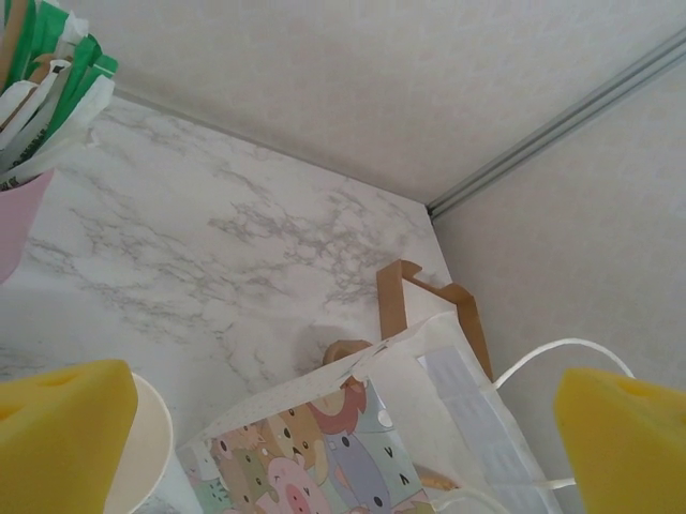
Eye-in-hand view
### Find the left/right offset of the pink cylindrical holder at (19,202) relative to the tips of the gripper. I need it in inches.
Left 8.3 inches

### if the hand moves 3.2 inches straight ahead, does it still fall short of the pink cylindrical holder at (19,202)
Yes or no?
Yes

